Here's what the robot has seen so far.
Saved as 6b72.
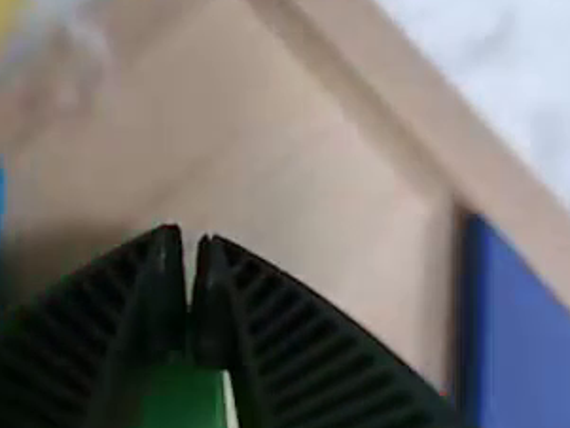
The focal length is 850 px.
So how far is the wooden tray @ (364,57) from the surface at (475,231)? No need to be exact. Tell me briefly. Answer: Straight line: 3 cm.
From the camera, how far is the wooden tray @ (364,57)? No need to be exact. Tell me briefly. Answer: About 14 cm.
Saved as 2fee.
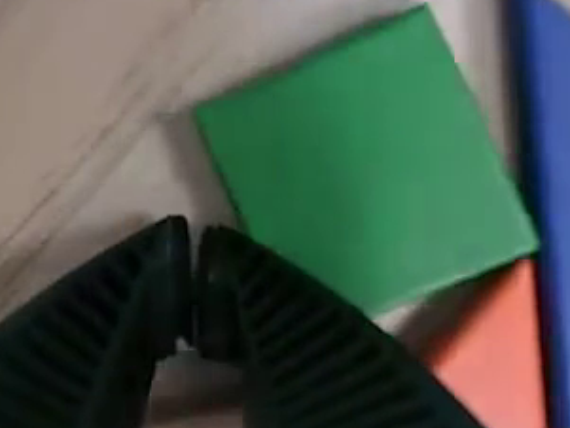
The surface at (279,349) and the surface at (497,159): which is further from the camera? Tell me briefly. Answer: It's the surface at (497,159).
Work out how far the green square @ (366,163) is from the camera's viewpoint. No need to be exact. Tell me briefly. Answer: I'd say 12 cm.
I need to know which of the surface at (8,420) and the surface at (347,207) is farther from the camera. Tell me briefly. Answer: The more distant is the surface at (347,207).
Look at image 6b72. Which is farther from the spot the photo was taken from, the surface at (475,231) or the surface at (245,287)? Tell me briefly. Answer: That's the surface at (475,231).
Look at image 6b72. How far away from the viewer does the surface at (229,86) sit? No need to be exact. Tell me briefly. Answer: It's 14 cm away.
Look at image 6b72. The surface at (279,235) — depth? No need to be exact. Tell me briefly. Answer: 14 cm, roughly.
